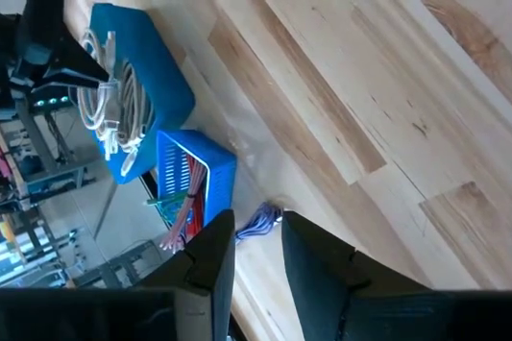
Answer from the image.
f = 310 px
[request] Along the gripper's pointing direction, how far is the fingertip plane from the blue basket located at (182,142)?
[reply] 28.7 cm
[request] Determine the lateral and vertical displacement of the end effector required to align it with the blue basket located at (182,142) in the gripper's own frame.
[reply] left 7.4 cm and down 3.9 cm
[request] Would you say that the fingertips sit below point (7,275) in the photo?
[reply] no
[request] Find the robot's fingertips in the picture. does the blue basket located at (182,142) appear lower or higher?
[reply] higher
